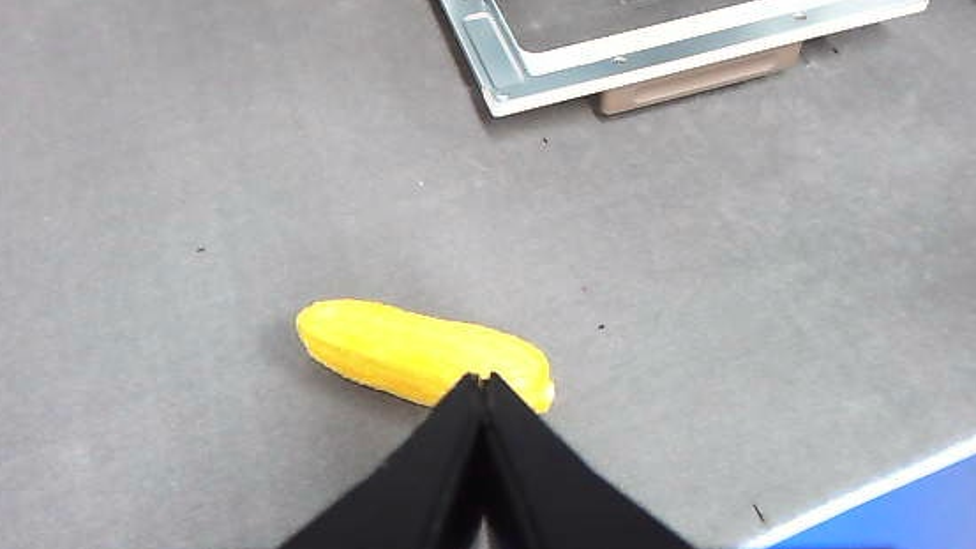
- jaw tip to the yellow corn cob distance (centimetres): 26
